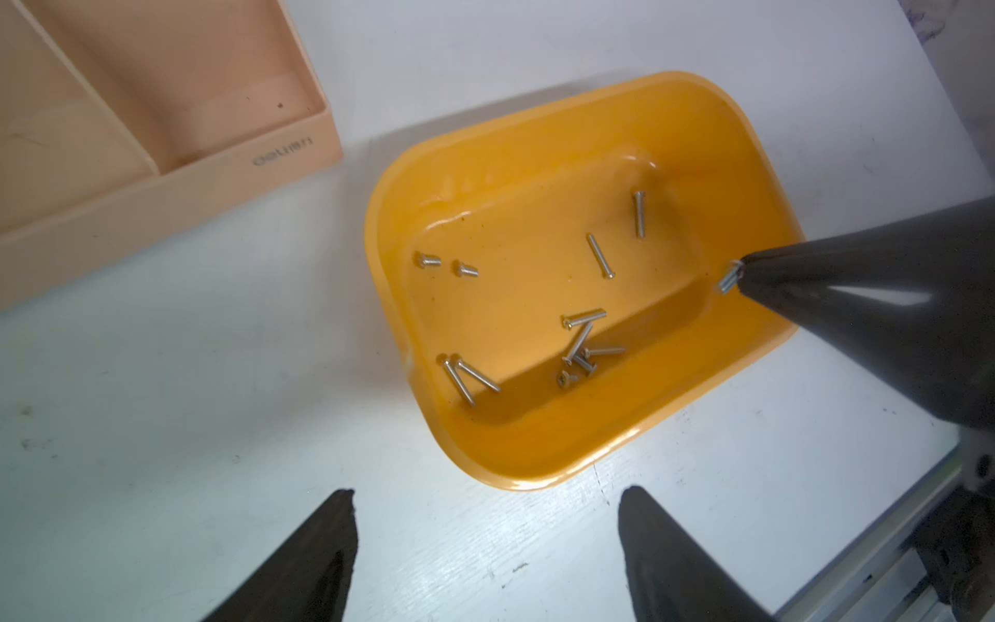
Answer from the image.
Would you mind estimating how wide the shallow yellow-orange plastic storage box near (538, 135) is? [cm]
16.5 centimetres
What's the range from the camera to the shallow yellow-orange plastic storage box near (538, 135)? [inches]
7.8 inches
